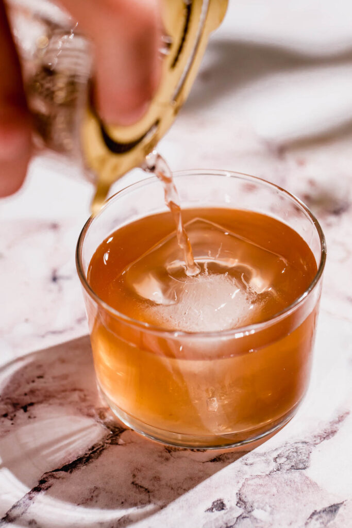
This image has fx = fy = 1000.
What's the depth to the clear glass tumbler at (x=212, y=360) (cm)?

33.8cm.

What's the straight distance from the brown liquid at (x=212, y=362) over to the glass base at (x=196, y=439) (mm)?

37mm.

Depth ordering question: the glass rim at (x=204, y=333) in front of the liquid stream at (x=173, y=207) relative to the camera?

Yes.

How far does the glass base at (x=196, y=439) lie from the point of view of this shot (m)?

0.360m.

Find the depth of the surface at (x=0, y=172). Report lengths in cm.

34.6cm.

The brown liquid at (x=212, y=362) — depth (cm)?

33.8cm.

